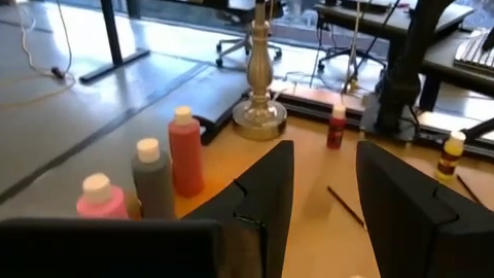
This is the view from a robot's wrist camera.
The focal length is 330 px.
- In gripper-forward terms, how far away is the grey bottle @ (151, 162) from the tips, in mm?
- Roughly 292 mm
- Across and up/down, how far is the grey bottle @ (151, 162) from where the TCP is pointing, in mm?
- Left 201 mm; down 179 mm
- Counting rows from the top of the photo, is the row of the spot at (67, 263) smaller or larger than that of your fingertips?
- Larger
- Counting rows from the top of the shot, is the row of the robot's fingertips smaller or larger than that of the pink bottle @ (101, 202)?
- Smaller
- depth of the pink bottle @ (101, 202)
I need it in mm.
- Roughly 377 mm
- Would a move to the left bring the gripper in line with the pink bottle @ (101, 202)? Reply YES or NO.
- YES
